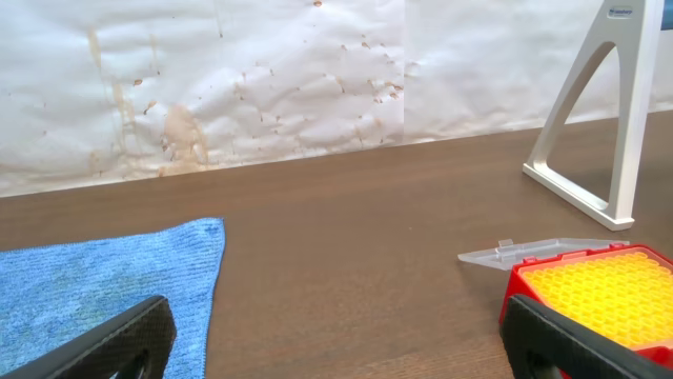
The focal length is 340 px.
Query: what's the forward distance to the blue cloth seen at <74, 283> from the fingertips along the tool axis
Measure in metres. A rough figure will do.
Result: 0.19
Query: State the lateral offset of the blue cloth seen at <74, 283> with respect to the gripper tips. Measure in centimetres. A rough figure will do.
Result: 28 to the left
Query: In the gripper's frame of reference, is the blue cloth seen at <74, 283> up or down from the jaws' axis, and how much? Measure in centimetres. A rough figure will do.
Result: 17 down
